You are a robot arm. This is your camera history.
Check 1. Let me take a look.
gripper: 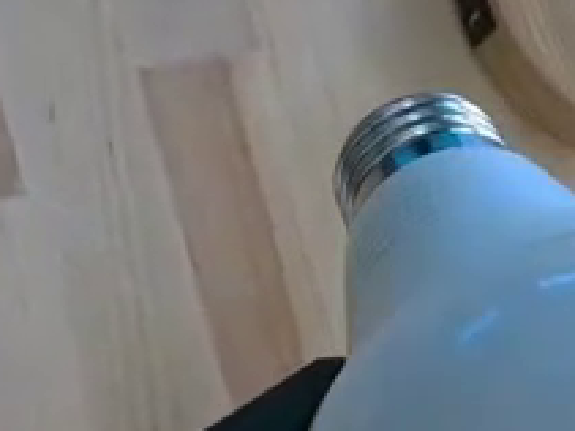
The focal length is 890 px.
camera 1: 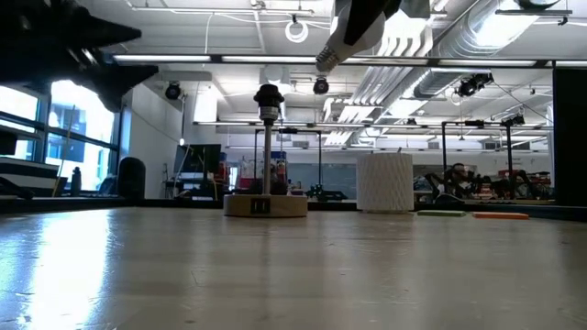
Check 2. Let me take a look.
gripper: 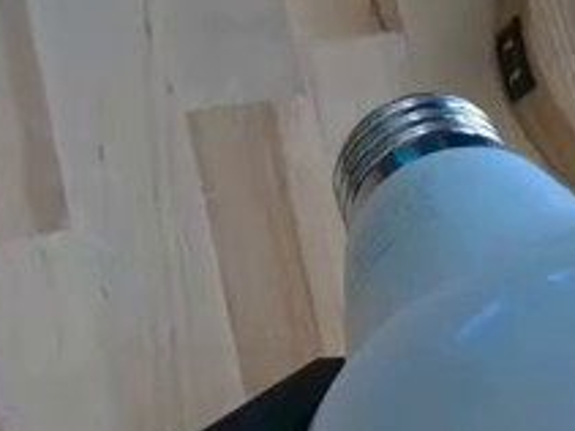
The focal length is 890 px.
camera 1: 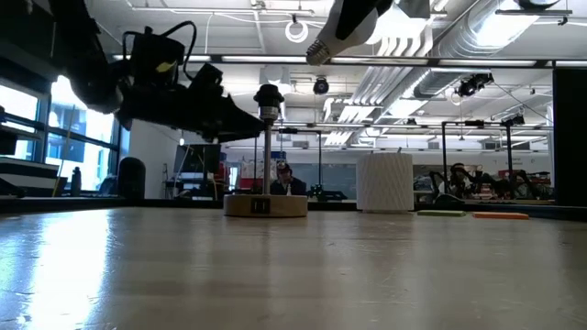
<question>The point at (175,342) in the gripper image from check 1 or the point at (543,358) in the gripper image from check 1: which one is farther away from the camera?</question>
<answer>the point at (175,342) in the gripper image from check 1</answer>
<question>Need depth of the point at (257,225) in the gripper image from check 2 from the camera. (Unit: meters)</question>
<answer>0.330 metres</answer>
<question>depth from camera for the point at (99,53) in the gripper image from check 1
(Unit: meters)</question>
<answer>0.329 metres</answer>
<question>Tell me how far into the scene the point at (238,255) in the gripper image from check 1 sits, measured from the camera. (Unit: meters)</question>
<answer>0.323 metres</answer>
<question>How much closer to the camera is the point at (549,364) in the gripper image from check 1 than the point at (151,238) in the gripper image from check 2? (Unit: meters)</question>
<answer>0.262 metres</answer>
